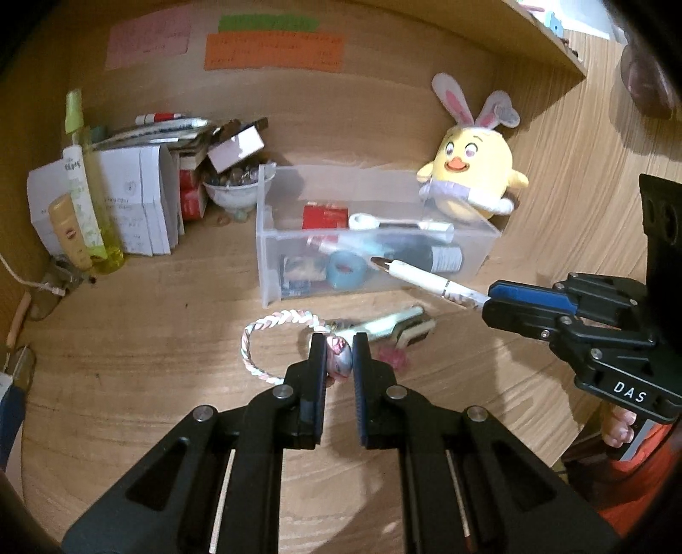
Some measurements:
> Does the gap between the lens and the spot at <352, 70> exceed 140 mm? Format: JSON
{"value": true}
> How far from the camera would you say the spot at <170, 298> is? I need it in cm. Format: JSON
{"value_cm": 21.7}
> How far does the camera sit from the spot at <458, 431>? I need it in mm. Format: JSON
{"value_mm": 64}
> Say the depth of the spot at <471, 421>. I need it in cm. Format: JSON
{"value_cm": 6.3}
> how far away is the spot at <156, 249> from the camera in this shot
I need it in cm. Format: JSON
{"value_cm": 25.3}
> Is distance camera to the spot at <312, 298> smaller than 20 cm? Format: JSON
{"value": false}
